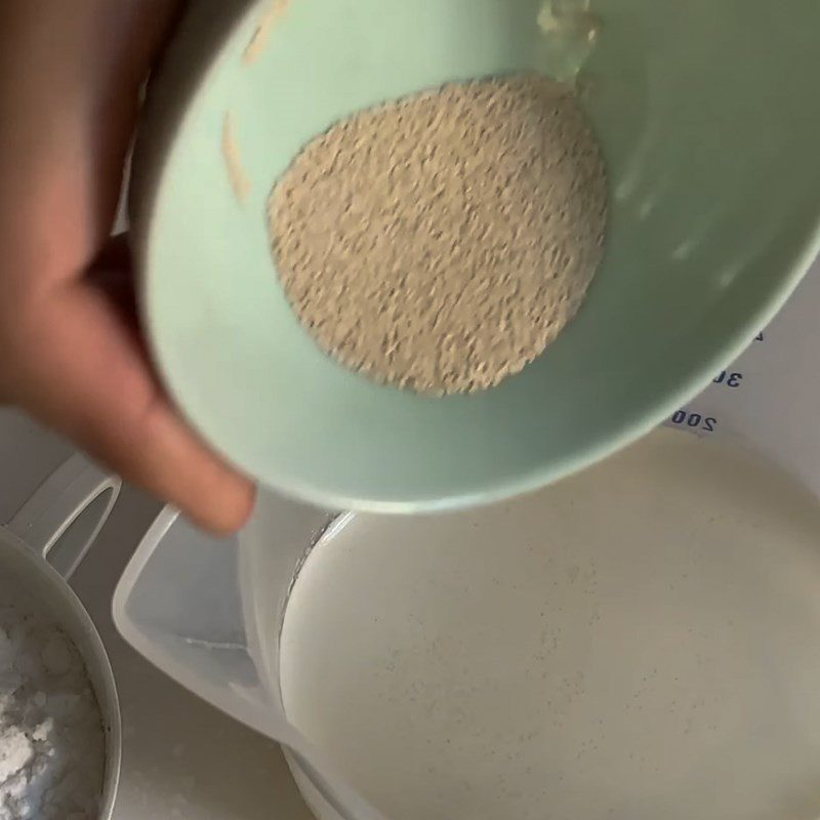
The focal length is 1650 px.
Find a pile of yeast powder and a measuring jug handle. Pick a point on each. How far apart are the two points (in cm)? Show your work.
Pile of yeast powder: pixel (444, 231), depth ≈ 28.7 cm
Measuring jug handle: pixel (67, 511), depth ≈ 37.5 cm
Difference in the image plane ≈ 10.0 cm
Depth difference = 37.5 - 28.7 = 8.8 cm
Straight-line distance = √(difference in the image plane² + depth difference²) = √(10.0² + 8.8²) = 13.3 cm
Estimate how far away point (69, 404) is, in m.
0.266
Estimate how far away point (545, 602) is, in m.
0.439
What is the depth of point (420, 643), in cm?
42.8
